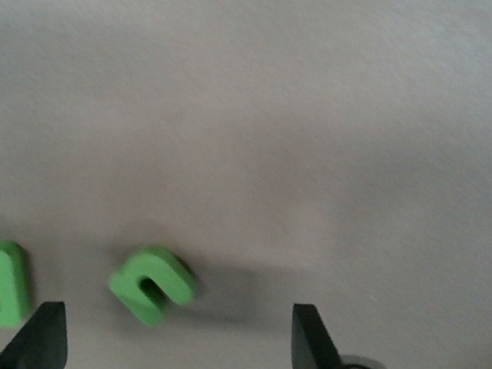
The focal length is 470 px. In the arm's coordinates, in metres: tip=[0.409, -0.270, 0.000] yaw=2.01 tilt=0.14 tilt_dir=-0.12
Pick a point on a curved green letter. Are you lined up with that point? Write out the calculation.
Curved green letter: pixel (153, 284)
Where the gripper would land: (182, 320)
Offset right in the image ≈ -0.010 m
Offset up in the image ≈ 0.015 m
Image right, in the arm's axes = (cos(yaw), sin(yaw)) = (cos(2.01), sin(2.01)) = (-0.425, 0.905)
Image up, in the arm's axes = (-sin(yaw), cos(yaw)) = (-0.905, -0.425)
Move = offset right × image right + offset up × image up = -0.010 × (-0.425, 0.905) + 0.015 × (-0.905, -0.425) = (-0.009, -0.015) m
New position = tip + move = (0.409, -0.270) + (-0.009, -0.015) = (0.400, -0.285) m
Distance to move = √((-0.009)² + (-0.015)²) = 0.017 m
Lined up (within 0.02 m)? 0.017 < 0.02, so yes
